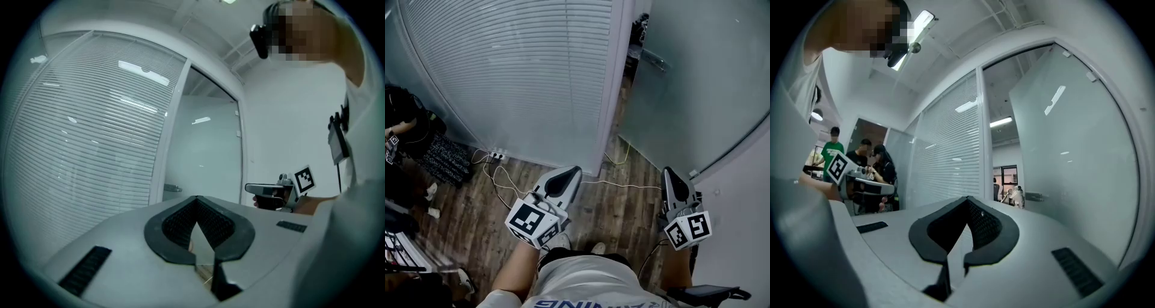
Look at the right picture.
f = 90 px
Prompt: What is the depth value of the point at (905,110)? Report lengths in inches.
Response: It's 93.9 in away.

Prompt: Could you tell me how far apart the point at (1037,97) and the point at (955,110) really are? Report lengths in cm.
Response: The distance is about 69.2 cm.

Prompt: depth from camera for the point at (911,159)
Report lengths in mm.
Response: Roughly 1284 mm from the viewpoint.

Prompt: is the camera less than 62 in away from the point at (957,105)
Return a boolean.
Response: true

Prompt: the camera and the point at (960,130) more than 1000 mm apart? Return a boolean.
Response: false

